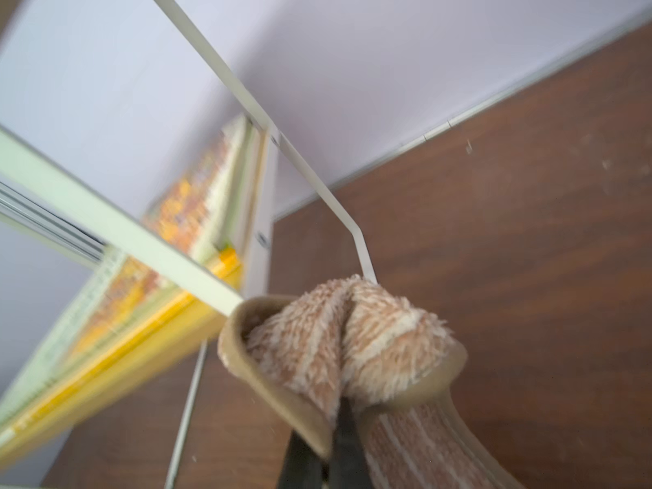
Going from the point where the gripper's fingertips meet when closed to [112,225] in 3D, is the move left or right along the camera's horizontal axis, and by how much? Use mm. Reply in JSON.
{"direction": "left", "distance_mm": 76}

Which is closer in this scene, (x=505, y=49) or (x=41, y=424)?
(x=41, y=424)

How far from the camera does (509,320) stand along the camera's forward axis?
0.700 feet

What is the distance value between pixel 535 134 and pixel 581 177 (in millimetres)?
79

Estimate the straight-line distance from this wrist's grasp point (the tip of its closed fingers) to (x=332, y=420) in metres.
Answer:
0.027

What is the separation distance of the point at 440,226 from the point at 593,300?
0.430ft

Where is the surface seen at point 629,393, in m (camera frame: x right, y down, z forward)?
(0.165, 0.076, 0.161)

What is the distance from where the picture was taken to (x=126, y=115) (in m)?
0.421

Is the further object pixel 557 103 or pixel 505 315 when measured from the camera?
pixel 557 103

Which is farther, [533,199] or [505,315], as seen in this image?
[533,199]

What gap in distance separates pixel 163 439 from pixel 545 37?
2.171 ft

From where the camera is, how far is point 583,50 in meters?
0.329

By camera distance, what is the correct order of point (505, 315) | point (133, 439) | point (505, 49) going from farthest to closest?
1. point (133, 439)
2. point (505, 49)
3. point (505, 315)

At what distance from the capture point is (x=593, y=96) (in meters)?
0.291

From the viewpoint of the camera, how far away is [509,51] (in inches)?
13.72

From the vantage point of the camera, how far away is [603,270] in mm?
201

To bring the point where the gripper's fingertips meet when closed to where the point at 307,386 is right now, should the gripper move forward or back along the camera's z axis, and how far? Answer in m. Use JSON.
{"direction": "back", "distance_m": 0.022}

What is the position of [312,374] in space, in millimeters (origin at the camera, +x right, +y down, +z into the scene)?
(-4, 33, 75)

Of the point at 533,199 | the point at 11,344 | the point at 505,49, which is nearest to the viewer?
the point at 533,199

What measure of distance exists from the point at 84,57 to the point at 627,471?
0.649 meters

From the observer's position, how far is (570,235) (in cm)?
22.5

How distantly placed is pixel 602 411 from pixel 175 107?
53.7 centimetres

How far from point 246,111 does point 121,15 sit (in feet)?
0.858

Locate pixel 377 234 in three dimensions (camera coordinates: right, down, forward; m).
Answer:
(0.064, -0.012, 0.350)

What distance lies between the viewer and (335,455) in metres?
0.065

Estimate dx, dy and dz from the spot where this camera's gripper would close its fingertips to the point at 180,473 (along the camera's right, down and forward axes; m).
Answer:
(-0.158, 0.190, 0.202)

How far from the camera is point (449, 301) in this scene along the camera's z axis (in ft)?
0.810
